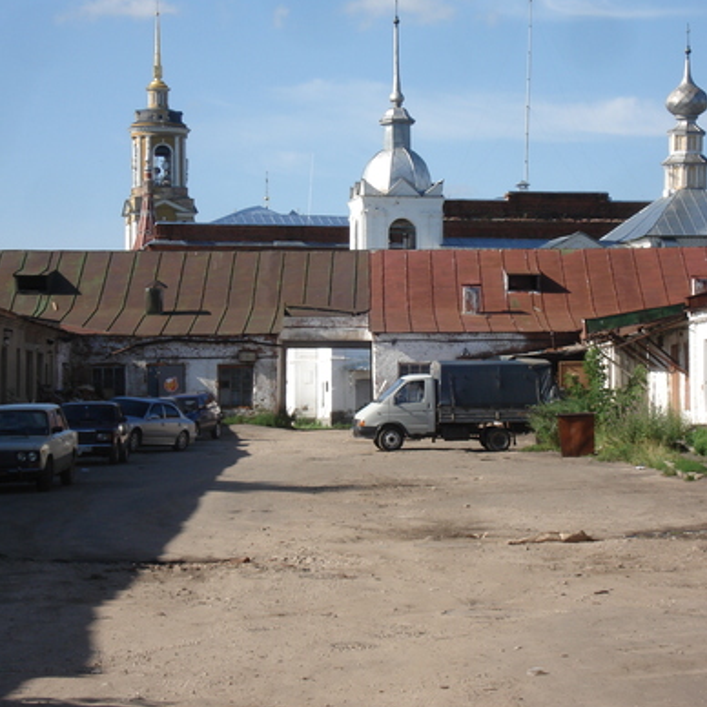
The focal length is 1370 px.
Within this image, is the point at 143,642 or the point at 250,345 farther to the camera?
the point at 250,345

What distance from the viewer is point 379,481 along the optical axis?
2418 cm

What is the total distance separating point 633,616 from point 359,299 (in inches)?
1690

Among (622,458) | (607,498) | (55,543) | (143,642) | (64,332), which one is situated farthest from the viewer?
(64,332)

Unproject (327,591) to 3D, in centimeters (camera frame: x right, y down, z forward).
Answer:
(-23, 208, 1206)

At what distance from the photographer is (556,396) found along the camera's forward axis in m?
36.3

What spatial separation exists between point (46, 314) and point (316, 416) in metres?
11.4

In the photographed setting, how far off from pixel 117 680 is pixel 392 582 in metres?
4.47

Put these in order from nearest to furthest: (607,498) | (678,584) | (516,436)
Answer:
(678,584), (607,498), (516,436)

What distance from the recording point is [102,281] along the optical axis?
182 ft

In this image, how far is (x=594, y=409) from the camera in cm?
3436

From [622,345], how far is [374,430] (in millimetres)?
7347

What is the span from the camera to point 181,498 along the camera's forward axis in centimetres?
2108

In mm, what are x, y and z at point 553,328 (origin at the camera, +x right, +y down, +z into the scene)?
(7246, -891, 49617)

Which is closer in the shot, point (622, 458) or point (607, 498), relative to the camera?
point (607, 498)

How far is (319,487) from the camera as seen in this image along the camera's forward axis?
916 inches

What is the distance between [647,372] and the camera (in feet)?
122

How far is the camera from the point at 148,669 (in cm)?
881

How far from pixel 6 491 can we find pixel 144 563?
10.2m

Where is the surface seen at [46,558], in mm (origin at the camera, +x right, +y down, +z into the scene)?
(-3239, 2163, 14675)

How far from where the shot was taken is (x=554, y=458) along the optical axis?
99.2 ft

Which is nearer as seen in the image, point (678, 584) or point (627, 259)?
point (678, 584)

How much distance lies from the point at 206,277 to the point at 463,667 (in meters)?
47.5
